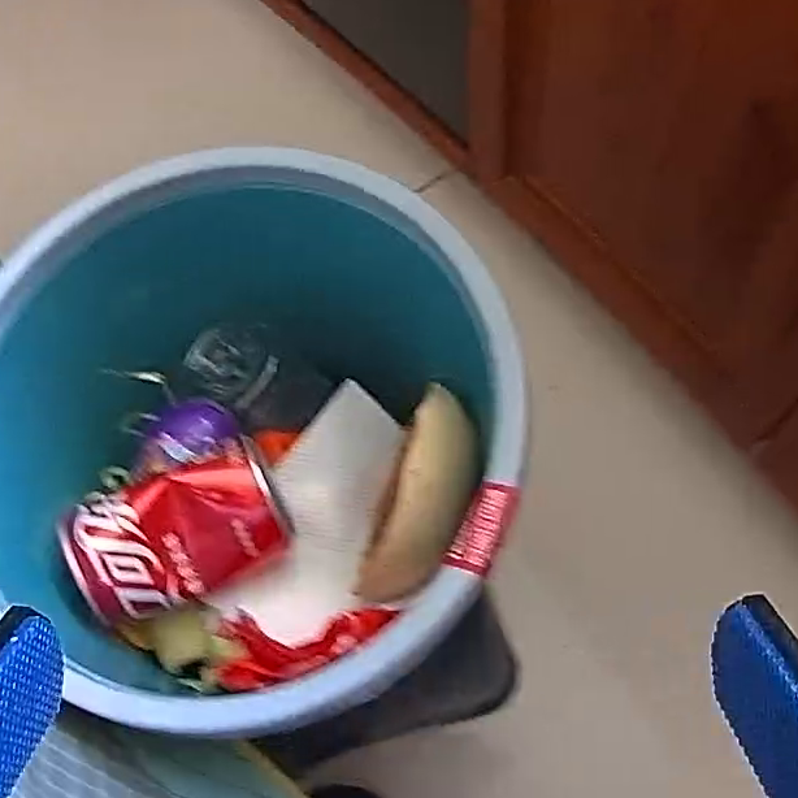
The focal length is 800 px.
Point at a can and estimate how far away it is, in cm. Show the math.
Position in the image: (156, 545)
Endpoints: (151, 476), (199, 600)
Span in pixels = √((199 − 151)² + (600 − 476)²) = 133 px
True span ≈ 5.5 cm
Depth = focal length × true span / span in pixels = 800 × 5.5 / 133 = 33.1 cm
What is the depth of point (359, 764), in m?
0.610
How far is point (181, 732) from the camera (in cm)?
22.9
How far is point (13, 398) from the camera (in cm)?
32.2
